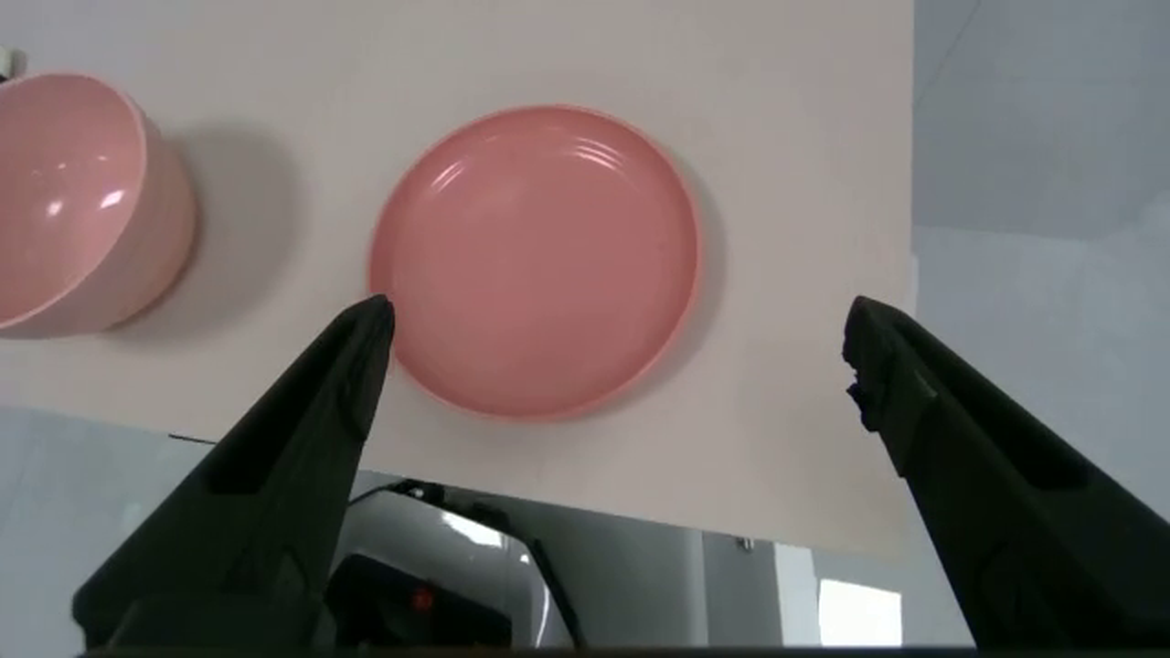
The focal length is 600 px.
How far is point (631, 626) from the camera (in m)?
0.94
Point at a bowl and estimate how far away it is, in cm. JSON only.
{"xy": [75, 201], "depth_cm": 35.6}
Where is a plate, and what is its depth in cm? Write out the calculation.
Location: (536, 256)
Edge pixels: (370, 262), (701, 262)
Span in pixels = 701 - 370 = 331 px
Real span ≈ 17.1 cm
Distance = focal length * real span / span in pixels = 600 * 17.1 / 331 = 31.0 cm
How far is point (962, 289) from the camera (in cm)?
99.4
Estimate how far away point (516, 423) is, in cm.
29.7
